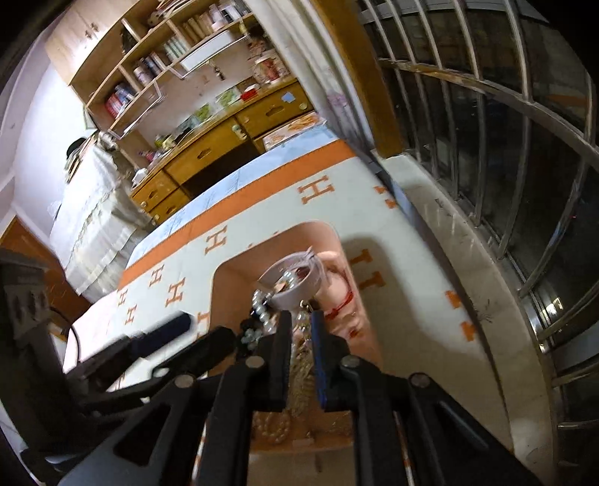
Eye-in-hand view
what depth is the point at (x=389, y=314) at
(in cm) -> Depth: 16.5 cm.
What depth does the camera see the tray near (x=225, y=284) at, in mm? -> Maybe 224 mm.
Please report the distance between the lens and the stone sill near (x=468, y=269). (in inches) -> The camera is 18.4 in from the stone sill near (x=468, y=269).
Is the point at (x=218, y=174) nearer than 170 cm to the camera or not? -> Yes
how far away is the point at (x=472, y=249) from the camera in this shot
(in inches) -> Looks like 19.0 in.
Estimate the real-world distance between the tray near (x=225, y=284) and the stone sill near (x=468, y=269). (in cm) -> About 55.9 cm, straight-line.
